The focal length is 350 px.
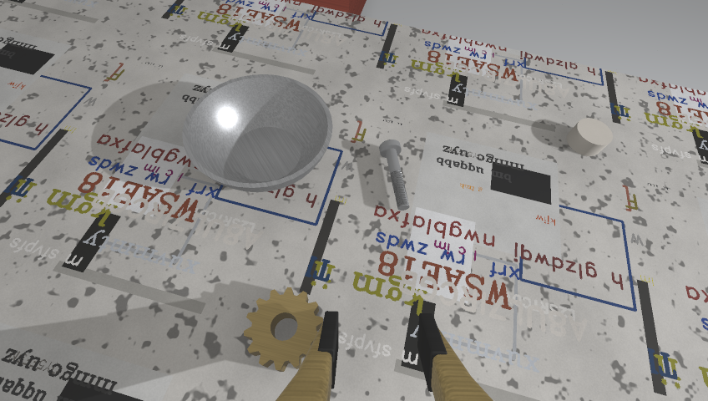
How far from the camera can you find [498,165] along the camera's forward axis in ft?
0.83

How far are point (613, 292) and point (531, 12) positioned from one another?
179.0cm

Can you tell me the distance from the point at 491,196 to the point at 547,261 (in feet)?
0.18

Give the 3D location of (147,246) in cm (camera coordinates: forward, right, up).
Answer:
(20.7, -12.4, -2.8)

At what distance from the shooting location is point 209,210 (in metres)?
0.22

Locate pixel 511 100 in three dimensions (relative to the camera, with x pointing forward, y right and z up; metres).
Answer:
(0.287, 0.131, 0.083)

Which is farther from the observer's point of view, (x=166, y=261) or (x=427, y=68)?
(x=427, y=68)

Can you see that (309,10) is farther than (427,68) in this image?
Yes

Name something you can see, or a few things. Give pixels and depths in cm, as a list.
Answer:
- gear (270, 322): 17.6 cm
- cap (589, 137): 25.4 cm
- bolt (395, 173): 23.1 cm
- bowl (257, 132): 24.9 cm

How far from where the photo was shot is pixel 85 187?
0.22 metres

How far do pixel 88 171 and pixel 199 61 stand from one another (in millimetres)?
122

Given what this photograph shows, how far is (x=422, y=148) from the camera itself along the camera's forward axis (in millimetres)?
257

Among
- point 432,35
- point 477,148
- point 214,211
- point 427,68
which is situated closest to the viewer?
point 214,211

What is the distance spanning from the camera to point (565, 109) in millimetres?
286

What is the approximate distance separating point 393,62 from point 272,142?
13.4 centimetres

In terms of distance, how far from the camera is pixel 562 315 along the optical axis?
0.20 meters

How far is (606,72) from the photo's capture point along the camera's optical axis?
0.31 metres

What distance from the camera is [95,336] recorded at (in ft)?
0.60
